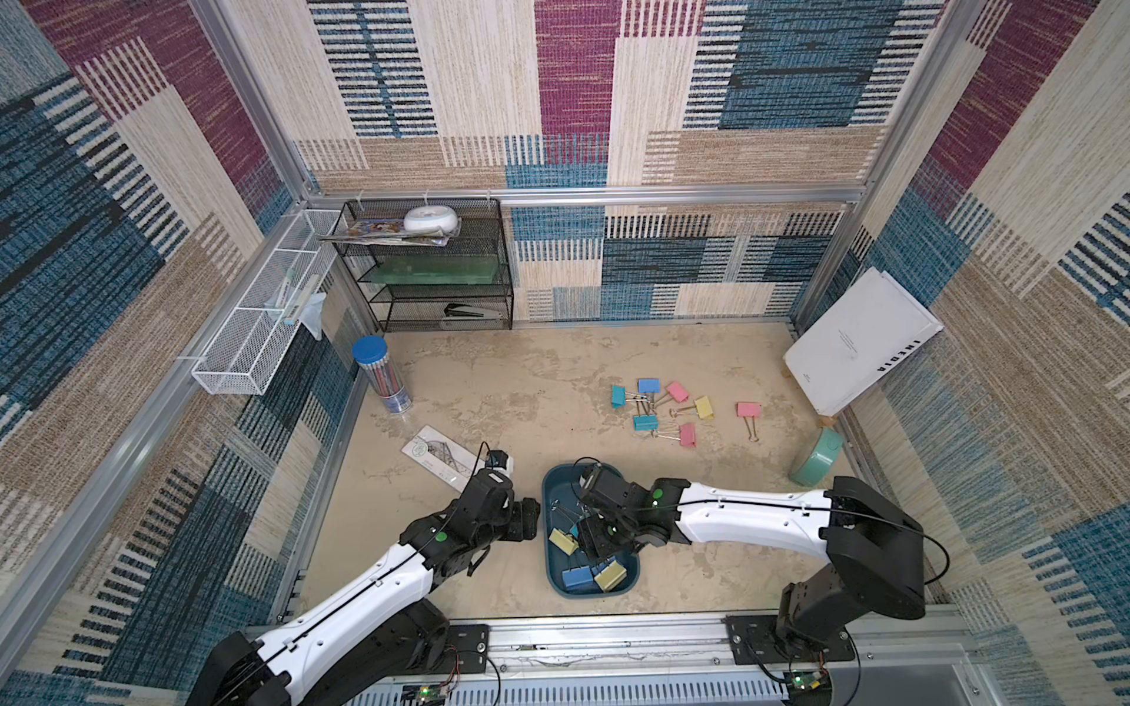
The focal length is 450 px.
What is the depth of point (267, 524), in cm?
82.7
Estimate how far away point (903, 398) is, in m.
0.901
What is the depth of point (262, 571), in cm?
82.0
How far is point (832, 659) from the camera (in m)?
0.730
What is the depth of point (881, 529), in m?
0.482
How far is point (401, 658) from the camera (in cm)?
60.8
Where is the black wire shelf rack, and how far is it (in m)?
(428, 263), 1.085 m
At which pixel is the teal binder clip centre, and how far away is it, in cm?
(640, 423), 101.9 cm
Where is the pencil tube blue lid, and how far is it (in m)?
(370, 352), 0.907 m
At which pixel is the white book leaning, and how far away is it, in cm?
(867, 333), 91.3 cm
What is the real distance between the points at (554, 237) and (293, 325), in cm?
58.4
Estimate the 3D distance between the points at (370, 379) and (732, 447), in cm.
80.0
